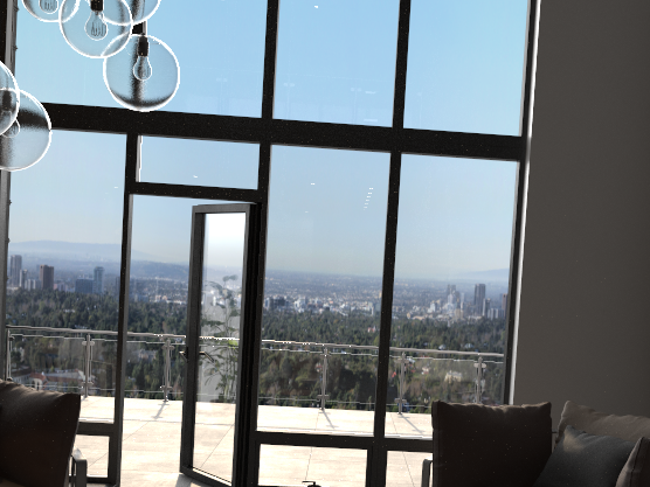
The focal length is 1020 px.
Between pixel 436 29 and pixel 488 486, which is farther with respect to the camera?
pixel 436 29

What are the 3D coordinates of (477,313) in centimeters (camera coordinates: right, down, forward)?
(103, 47, 685)

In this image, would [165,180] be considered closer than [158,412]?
Yes

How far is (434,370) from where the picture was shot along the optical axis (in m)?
6.84

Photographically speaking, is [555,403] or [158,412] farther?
[158,412]

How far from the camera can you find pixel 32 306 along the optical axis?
6.91 metres

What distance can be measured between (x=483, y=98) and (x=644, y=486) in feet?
10.6

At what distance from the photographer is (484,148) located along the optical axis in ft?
22.2

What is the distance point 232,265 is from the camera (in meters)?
7.12

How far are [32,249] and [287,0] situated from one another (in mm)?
2341

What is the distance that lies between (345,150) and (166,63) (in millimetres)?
3651

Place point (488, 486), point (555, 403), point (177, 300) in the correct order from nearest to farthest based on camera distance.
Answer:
point (488, 486) < point (555, 403) < point (177, 300)

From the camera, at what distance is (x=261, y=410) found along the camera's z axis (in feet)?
22.5

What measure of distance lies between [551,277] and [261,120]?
2145 mm

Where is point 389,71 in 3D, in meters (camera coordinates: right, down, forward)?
(0.44, -1.13, 6.91)

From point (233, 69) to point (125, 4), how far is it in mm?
4159

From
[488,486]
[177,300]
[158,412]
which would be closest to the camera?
[488,486]

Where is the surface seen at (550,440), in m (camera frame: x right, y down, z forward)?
(1.25, 1.10, 5.56)

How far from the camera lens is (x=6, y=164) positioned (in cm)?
306

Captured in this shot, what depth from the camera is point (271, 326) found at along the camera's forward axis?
6878 mm

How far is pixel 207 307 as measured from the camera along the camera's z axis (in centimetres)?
738

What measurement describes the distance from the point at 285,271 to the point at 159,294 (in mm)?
18003

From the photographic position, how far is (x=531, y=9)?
6801mm
